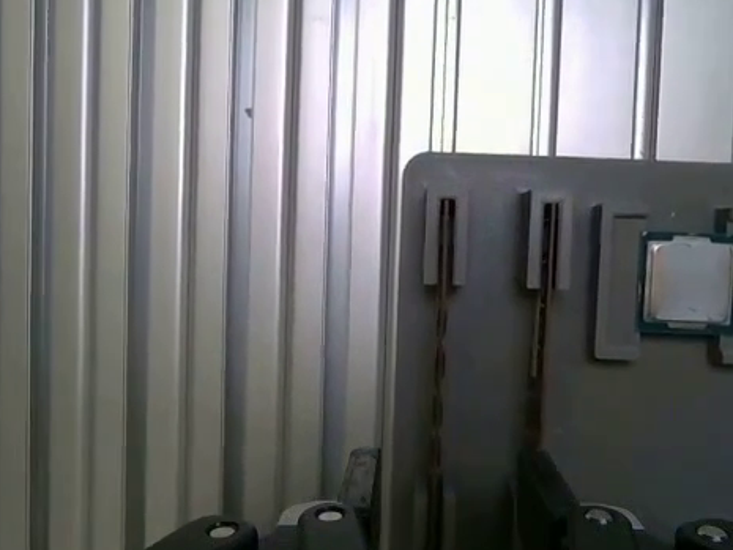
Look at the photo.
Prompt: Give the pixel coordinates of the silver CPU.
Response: (689, 284)

